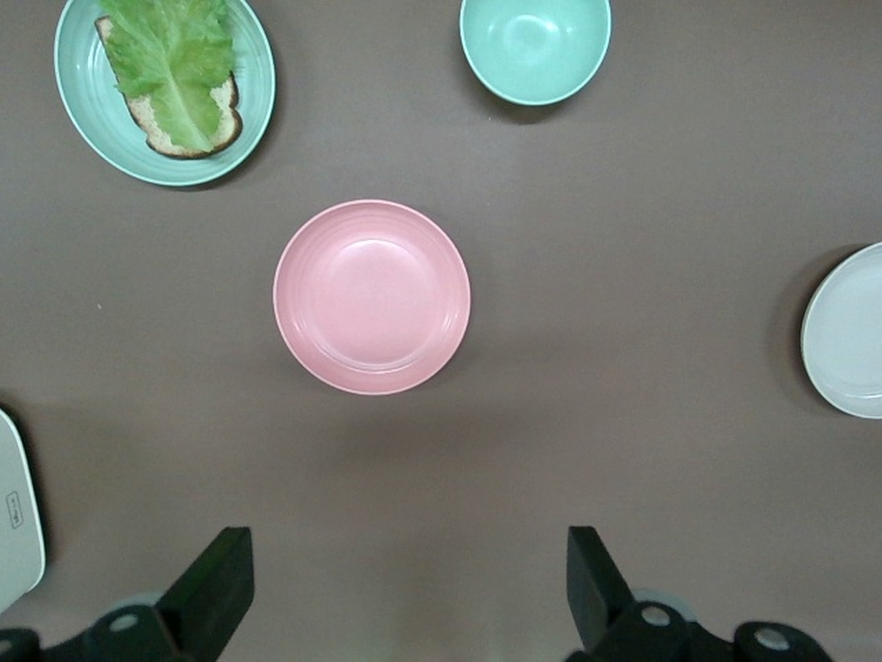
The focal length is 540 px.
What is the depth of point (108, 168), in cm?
52.9
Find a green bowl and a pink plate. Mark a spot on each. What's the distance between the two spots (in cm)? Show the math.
Green bowl: at (534, 51), depth ≈ 51.1 cm
Pink plate: at (372, 299), depth ≈ 56.0 cm
Gap across the image ≈ 28.6 cm
Depth gap = 56.0 − 51.1 = 4.9 cm
Straight-line distance = √(gap across the image² + depth gap²) = √(28.6² + 4.9²) = 29.0 cm
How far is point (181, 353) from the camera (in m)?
0.567
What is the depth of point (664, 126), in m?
0.539
